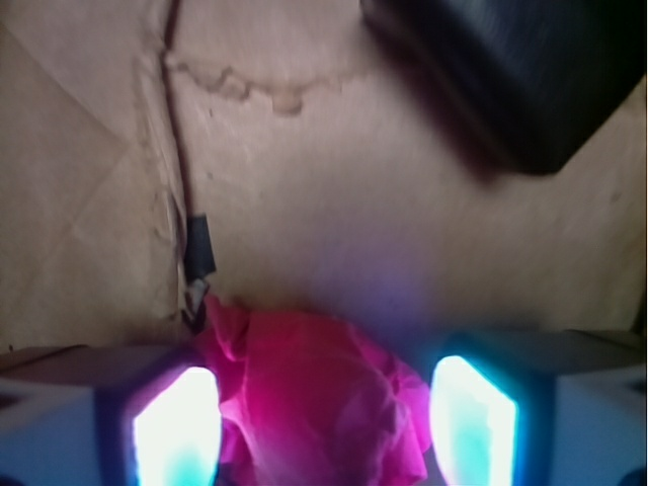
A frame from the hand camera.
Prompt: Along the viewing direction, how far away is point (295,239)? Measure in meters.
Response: approx. 0.072 meters

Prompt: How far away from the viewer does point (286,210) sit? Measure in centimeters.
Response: approx. 7.1 centimeters

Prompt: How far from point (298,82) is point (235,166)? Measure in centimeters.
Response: approx. 2.1 centimeters

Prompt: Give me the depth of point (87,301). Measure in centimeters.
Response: approx. 7.9 centimeters

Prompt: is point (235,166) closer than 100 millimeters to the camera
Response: yes

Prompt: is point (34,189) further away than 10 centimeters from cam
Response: no

